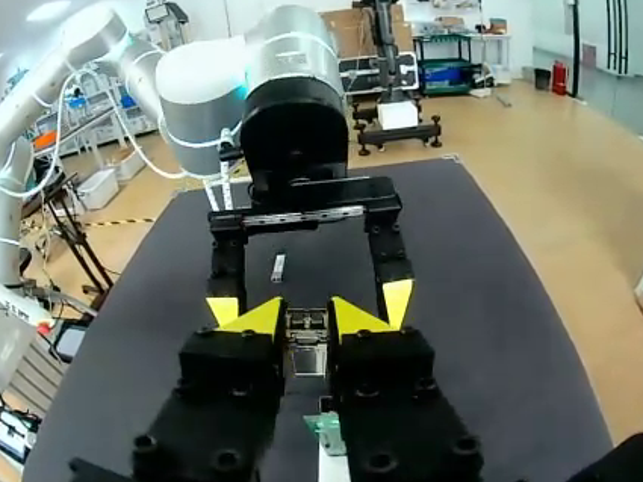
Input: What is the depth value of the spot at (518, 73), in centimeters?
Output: 346.8cm, roughly.
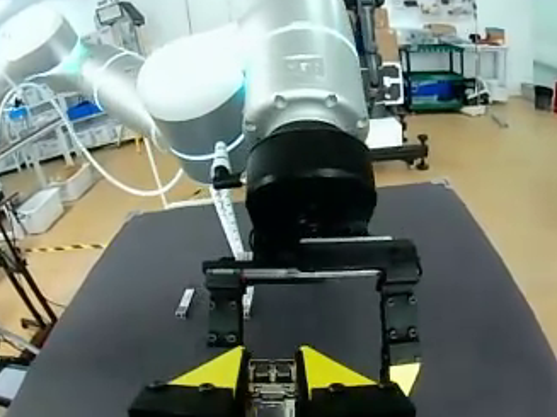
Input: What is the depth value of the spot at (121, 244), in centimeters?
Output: 65.6cm, roughly.
